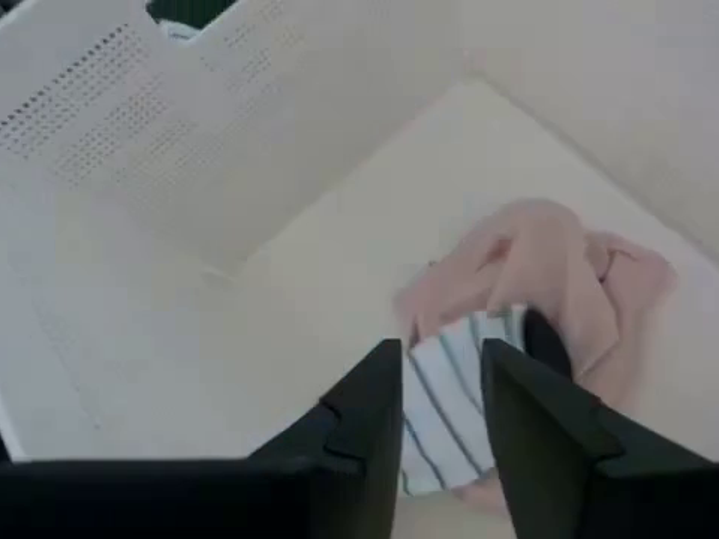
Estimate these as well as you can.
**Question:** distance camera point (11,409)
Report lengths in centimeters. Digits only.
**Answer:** 13.3

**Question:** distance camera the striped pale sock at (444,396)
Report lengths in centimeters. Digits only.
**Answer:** 26.9

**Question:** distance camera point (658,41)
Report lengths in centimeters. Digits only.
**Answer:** 22.1

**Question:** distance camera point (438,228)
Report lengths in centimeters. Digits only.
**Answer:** 34.6

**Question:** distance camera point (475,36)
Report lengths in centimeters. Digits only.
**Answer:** 33.8

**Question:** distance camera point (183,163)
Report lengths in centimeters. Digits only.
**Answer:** 28.7

